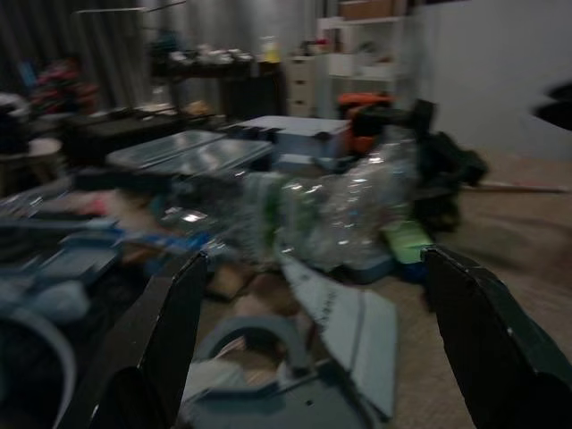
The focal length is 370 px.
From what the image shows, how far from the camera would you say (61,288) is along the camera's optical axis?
0.650 feet

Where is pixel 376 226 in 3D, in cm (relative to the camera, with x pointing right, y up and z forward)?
(6.9, -1.0, 28.7)

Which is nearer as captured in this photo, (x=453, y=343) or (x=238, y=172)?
(x=453, y=343)

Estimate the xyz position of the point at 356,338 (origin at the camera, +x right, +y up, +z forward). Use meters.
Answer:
(0.034, -0.064, 0.187)

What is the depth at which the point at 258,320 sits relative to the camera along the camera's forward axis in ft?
0.699

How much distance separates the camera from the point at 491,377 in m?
0.072

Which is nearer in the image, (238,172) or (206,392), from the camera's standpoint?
(206,392)

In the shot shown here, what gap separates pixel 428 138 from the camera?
32.7cm

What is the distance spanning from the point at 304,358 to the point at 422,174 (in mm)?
208

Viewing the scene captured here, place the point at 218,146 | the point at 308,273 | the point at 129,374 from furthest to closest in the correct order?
1. the point at 218,146
2. the point at 308,273
3. the point at 129,374

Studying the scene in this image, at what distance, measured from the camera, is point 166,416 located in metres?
0.071

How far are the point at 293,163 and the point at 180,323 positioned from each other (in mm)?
405

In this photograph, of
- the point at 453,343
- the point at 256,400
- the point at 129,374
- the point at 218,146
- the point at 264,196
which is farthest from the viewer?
the point at 218,146

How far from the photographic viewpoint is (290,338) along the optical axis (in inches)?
7.84

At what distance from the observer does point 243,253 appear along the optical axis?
0.280 metres

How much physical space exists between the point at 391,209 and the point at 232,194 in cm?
13.0

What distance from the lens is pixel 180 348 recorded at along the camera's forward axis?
0.081 meters

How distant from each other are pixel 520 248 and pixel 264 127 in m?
0.373

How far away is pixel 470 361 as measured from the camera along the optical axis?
0.079 metres

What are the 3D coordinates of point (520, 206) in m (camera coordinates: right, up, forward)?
(0.227, 0.008, 0.354)

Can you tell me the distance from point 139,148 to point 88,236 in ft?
0.882

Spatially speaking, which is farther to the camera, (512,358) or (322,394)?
(322,394)

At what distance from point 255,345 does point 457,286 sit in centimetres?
15.3
